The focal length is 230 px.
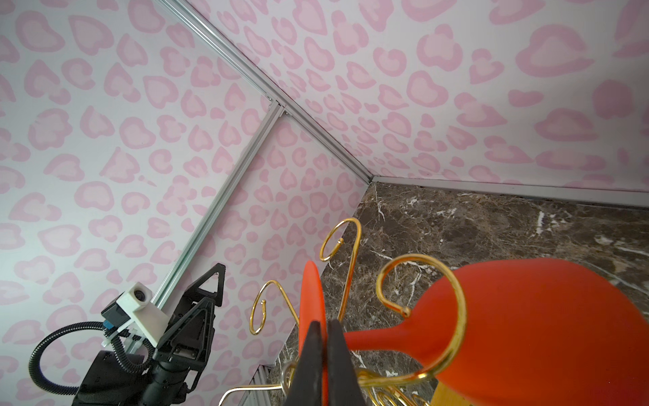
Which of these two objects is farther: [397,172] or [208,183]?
[397,172]

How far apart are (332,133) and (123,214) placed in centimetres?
60.8

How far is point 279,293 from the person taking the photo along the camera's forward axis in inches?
31.05

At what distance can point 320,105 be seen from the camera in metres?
0.615

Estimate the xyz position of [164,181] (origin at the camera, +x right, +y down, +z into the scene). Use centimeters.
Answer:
(-41.9, -5.7, 60.2)

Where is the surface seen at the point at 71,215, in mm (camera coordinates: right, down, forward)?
(-592, 24, 532)

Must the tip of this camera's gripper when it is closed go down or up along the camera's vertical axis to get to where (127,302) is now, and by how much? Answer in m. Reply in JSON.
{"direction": "down", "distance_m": 0.077}

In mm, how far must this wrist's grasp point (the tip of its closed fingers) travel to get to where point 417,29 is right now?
371

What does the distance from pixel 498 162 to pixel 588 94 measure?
17.6cm

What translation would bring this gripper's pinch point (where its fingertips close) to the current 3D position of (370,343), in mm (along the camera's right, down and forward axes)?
(23, 10, 11)

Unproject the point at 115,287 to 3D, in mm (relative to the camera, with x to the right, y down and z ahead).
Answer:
(-539, 202, 589)

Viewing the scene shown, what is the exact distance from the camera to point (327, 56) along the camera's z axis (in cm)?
44.9

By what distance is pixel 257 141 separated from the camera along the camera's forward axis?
2.163 feet

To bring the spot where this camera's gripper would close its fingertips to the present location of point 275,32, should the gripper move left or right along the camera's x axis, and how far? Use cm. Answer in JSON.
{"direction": "left", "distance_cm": 9.6}

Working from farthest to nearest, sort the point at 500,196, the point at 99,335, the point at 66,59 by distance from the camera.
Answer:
1. the point at 99,335
2. the point at 66,59
3. the point at 500,196

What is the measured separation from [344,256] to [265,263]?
0.865 feet

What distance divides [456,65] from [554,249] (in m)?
0.301

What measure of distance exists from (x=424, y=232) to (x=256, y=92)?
0.585 m

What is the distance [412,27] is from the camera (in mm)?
311

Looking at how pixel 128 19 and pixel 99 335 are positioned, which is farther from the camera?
pixel 99 335

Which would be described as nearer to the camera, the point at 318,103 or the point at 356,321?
the point at 356,321

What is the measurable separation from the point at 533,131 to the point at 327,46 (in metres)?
0.364

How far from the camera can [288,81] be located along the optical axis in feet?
1.997

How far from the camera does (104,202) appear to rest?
556 mm

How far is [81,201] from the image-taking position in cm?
53.7

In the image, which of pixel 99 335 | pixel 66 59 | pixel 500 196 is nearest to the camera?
pixel 500 196

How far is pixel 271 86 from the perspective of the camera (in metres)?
0.651
